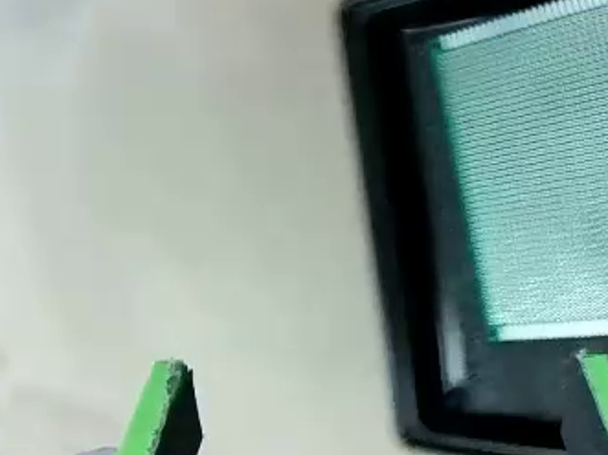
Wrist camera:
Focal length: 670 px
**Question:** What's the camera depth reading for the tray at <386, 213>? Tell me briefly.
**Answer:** 256 mm or so.

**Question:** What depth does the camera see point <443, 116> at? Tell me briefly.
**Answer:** I'd say 250 mm.

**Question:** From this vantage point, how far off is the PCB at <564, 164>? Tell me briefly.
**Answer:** I'd estimate 221 mm.

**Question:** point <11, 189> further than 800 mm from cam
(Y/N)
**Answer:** N

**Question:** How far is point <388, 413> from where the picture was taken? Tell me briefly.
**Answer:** Close to 309 mm.

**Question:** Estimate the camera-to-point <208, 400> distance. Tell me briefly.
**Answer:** Somewhere near 398 mm.

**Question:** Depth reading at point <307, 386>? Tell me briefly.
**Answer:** Estimated at 339 mm.

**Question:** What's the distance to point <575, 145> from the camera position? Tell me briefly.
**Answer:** I'd estimate 217 mm.

